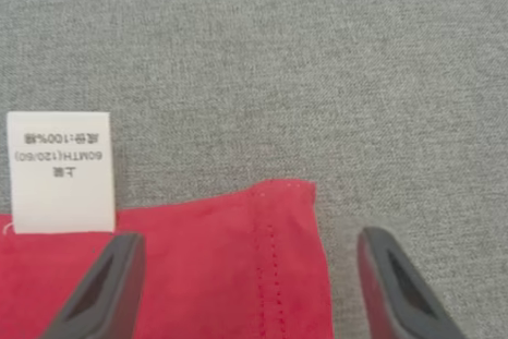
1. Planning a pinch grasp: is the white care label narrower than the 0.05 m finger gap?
yes
